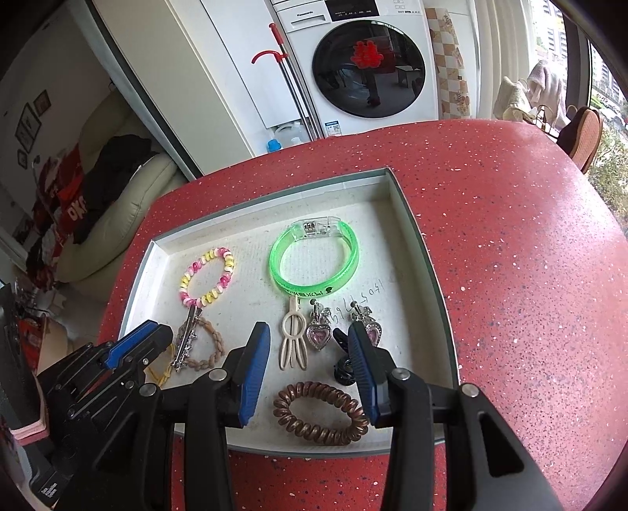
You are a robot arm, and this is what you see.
Behind pixel (320, 287), at a greater camera distance, sits pixel (174, 113), by 50.5 cm.
Out of pixel (331, 381) and pixel (366, 225), the one further from the camera is pixel (366, 225).
The depth of pixel (446, 83) is 75.1 cm.
From pixel (209, 408) to pixel (174, 113) it is 101.0 cm.
The distance from the camera to pixel (138, 146) comes out to 89.0 cm.
